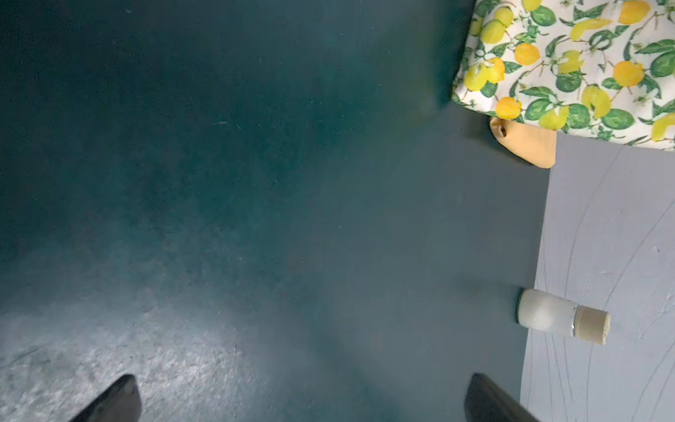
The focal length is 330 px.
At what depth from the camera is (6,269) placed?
0.375ft

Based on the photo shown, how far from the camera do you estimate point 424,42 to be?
315 mm

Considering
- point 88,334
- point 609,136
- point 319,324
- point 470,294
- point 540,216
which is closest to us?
point 88,334

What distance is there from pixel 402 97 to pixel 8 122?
262mm

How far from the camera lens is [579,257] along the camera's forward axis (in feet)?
2.126

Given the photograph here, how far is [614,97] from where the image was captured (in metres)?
0.329

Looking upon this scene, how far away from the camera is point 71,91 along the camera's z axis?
125 millimetres

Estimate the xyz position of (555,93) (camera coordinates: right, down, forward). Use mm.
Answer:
(207, -106, 346)

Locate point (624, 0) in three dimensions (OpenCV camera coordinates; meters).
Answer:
(0.252, -0.175, 0.326)

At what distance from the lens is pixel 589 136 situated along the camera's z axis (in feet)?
1.126

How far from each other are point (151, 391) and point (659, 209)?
0.751 meters

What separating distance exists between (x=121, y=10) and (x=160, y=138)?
0.053 metres

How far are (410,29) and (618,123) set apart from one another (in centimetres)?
20.4

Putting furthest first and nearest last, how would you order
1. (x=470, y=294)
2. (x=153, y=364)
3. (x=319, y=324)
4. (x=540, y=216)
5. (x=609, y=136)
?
(x=540, y=216) > (x=470, y=294) > (x=609, y=136) > (x=319, y=324) > (x=153, y=364)

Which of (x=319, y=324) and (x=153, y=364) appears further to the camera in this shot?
(x=319, y=324)

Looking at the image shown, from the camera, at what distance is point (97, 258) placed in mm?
137

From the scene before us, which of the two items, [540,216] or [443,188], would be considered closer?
[443,188]

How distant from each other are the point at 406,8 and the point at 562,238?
0.555 m

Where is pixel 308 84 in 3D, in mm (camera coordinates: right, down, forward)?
(-20, -78, 218)

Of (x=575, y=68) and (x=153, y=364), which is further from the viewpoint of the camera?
(x=575, y=68)

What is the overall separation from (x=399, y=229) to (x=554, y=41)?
9.09 inches

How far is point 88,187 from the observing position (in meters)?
0.132

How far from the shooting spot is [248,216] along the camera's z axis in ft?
0.629
